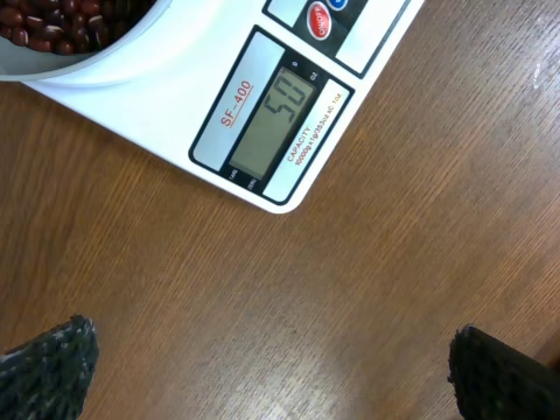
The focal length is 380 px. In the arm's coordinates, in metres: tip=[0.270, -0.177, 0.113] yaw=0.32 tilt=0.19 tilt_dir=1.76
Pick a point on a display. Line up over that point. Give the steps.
Display: at (292, 93)
Going straight down, the gripper lands at: (273, 212)
Gap right in the image ≈ 0.007 m
Gap up in the image ≈ 0.064 m
Image right, in the arm's axes = (cos(yaw), sin(yaw)) = (cos(0.32), sin(0.32)) = (0.949, 0.315)
Image up, in the arm's axes = (-sin(yaw), cos(yaw)) = (-0.315, 0.949)
Move = gap right · image right + gap up · image up = 0.007 · (0.949, 0.315) + 0.064 · (-0.315, 0.949) = (-0.014, 0.063) m
New position = tip + move = (0.270, -0.177) + (-0.014, 0.063) = (0.256, -0.114) m
Distance to move = √((-0.014)² + 0.063²) = 0.065 m
Lined up to begin with (within 0.02 m)? 0.065 ≥ 0.02, so no
